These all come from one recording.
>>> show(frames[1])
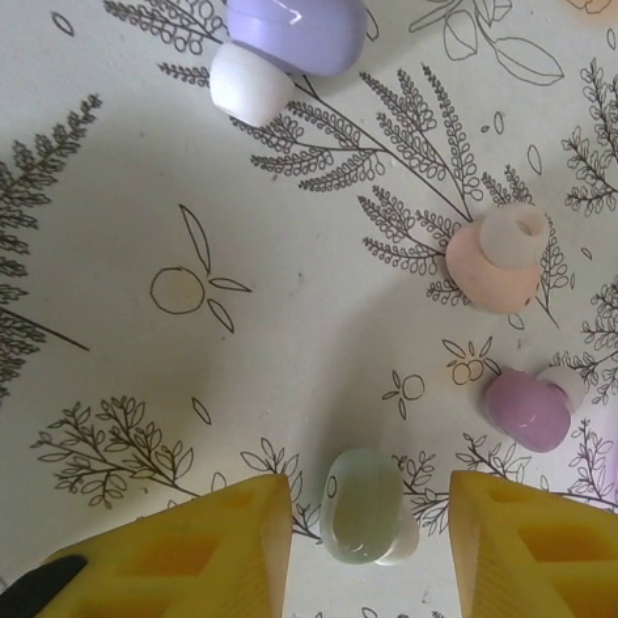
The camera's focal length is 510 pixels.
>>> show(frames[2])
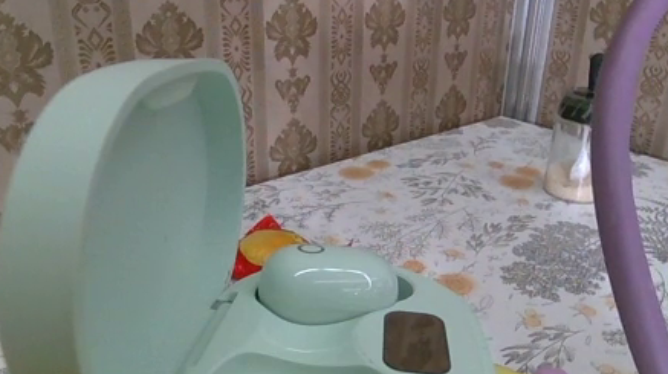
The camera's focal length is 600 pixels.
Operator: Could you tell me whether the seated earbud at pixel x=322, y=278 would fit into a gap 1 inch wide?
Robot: yes
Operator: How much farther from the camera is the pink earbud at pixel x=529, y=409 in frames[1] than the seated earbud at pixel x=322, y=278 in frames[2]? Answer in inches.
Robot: 0.9 inches
